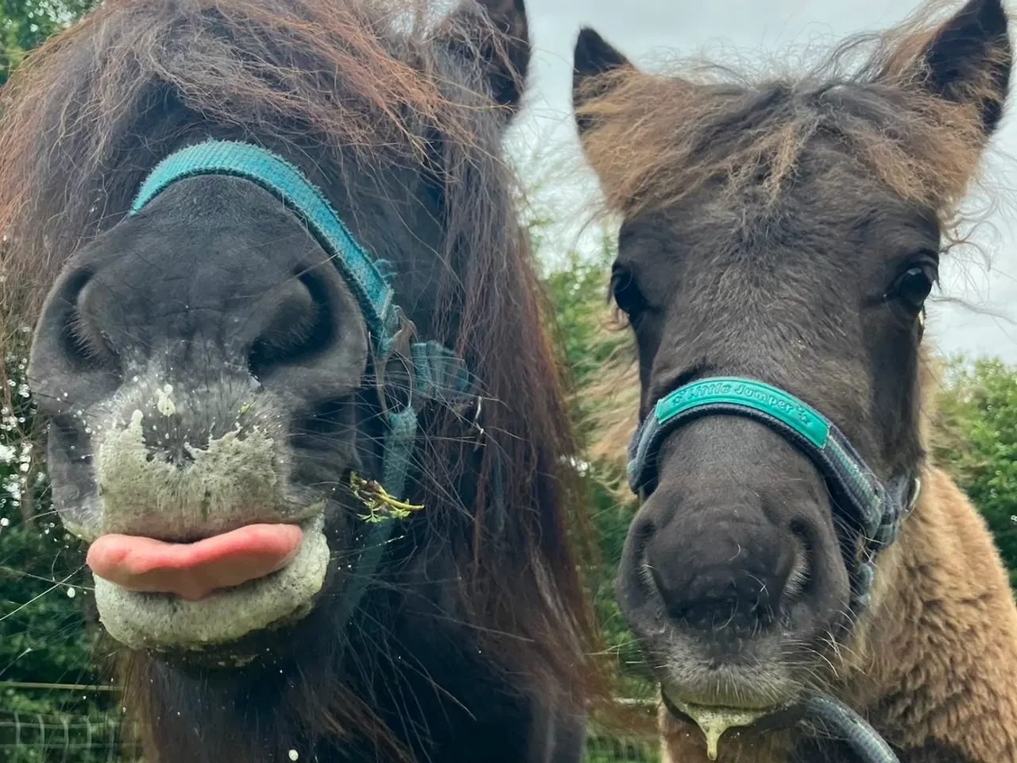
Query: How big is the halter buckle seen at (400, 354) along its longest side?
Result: 5.0 cm
